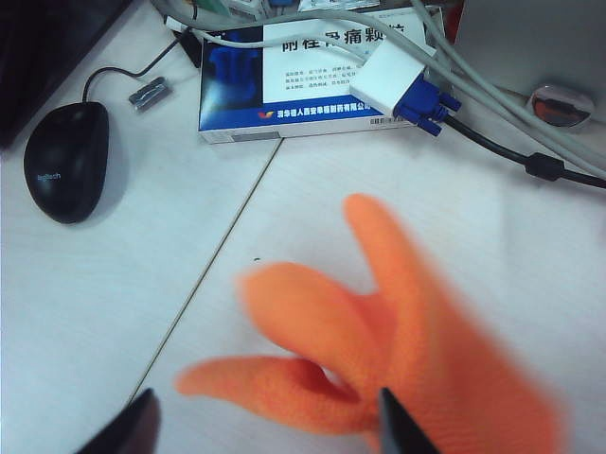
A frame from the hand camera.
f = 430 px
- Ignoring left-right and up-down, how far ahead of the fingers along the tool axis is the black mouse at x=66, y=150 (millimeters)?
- about 262 mm
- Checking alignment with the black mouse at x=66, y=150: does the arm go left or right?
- left
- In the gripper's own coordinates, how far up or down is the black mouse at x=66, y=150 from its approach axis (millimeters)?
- down by 49 mm
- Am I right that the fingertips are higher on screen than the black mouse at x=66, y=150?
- no
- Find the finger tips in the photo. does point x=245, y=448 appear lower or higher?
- lower
